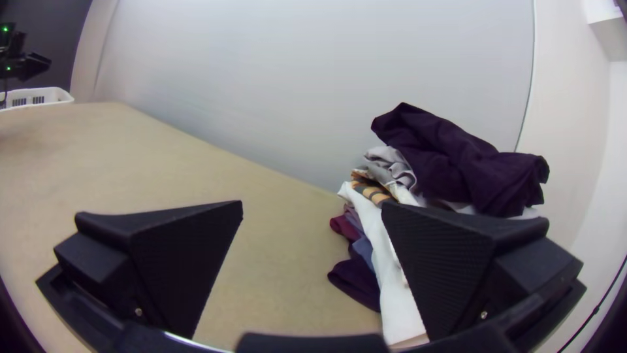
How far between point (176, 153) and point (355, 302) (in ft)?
1.560

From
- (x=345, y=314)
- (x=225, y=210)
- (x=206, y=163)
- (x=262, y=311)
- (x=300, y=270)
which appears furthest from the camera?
(x=206, y=163)

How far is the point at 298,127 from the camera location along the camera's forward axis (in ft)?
2.008

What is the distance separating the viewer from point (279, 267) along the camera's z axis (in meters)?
0.257

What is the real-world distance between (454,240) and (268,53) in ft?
2.095

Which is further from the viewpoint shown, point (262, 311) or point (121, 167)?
point (121, 167)

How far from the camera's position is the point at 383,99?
0.568 m

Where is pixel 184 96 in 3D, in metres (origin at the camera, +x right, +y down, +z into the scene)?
(-0.434, -0.179, 0.648)

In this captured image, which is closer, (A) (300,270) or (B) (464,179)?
(B) (464,179)

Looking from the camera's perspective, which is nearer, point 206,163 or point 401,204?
point 401,204

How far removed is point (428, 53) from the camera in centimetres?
52.3

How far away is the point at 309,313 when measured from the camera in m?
0.195

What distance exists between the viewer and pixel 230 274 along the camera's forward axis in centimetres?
21.4

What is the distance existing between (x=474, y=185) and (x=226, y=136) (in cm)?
63.7

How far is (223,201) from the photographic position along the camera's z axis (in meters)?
0.351

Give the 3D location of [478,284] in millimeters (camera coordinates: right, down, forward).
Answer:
(43, 35, 39)

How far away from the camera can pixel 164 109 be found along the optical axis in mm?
666

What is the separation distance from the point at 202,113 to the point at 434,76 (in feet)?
2.313

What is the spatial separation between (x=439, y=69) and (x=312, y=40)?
363mm

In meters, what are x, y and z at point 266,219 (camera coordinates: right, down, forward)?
(-0.079, 0.115, 0.354)

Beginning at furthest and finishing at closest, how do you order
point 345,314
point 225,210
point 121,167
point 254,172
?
point 254,172
point 121,167
point 345,314
point 225,210

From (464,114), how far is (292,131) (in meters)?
0.505

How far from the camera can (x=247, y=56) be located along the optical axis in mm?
598
